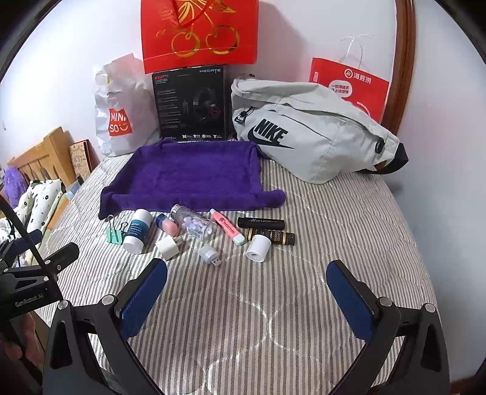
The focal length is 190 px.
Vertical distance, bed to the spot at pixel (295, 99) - 161 millimeters.
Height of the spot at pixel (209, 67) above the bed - 232 millimeters.
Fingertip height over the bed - 138 millimeters.
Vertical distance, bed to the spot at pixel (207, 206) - 15 millimeters.
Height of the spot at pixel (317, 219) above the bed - 0 millimeters.
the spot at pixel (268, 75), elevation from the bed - 202 millimeters.
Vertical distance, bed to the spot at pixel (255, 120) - 93 millimeters.
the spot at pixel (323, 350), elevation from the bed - 0 millimeters.
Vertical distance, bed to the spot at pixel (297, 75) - 212 millimeters.
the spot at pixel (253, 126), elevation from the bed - 79 millimeters.
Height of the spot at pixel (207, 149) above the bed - 23 millimeters.
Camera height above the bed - 257 millimeters.
